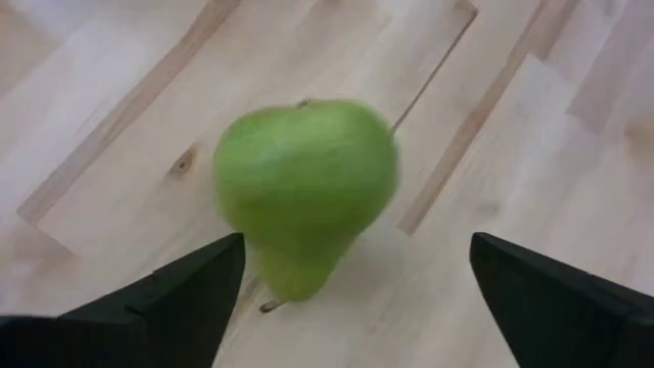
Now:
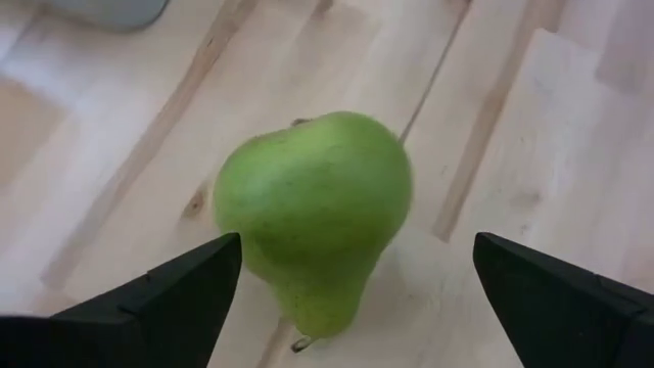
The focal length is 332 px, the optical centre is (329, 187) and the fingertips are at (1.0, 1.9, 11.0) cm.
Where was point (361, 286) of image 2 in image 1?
[331, 264]
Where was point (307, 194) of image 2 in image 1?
[306, 174]
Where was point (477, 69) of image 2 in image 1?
[470, 80]
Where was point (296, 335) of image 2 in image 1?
[267, 296]
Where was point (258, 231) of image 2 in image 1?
[253, 201]
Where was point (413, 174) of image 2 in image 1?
[400, 170]
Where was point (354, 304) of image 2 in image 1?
[324, 277]
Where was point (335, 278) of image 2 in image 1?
[312, 255]
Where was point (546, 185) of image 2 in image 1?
[505, 200]
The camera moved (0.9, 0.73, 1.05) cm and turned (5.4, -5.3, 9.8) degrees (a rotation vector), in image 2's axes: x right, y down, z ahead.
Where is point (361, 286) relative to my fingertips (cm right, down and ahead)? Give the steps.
Same point in image 1: (331, 264)
Lens distortion: small
Without the rotation = (331, 264) rotated by (-5.4, 5.3, -9.8) degrees = (378, 294)
Shift in x = 378 - 361 = 17 px
Pixels from centre = 378 - 329 = 49 px
Depth = (focal length × move right - pixels from centre × move ahead) / shift = (332 × 0.9 - 49 × 1.05) / 17 = (298.8 - 51.45) / 17 = 247.35 / 17 = 14.5 cm
Right of the camera = (x - centre x) × depth / focal length = (361 - 329) × 14.5 / 332 = 1.4 cm
Down from the camera = (y - centre y) × depth / focal length = (286 - 187) × 14.5 / 332 = 4.3 cm
Offset = (right, down, depth) - fingertips = (1.4, 4.3, 14.5) - (1.0, 1.9, 11.0) = (0.4, 2.4, 3.5) cm
Between the fingers? no
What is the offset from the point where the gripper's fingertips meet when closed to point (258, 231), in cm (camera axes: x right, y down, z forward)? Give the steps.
Same point in image 1: (253, 201)
Lens distortion: small
Without the rotation = (253, 201) rotated by (-5.4, 5.3, -9.8) degrees = (290, 242)
Shift in x = 290 - 258 = 32 px
Pixels from centre = 290 - 329 = -39 px
Depth = (focal length × move right - pixels from centre × move ahead) / shift = (332 × 0.9 - (-39) × 1.05) / 32 = (298.8 - (-40.95)) / 32 = 339.75 / 32 = 10.6 cm
Right of the camera = (x - centre x) × depth / focal length = (258 - 329) × 10.6 / 332 = -2.3 cm
Down from the camera = (y - centre y) × depth / focal length = (231 - 187) × 10.6 / 332 = 1.4 cm
Offset = (right, down, depth) - fingertips = (-2.3, 1.4, 10.6) - (1.0, 1.9, 11.0) = (-3.3, -0.5, -0.4) cm
Between the fingers? maybe
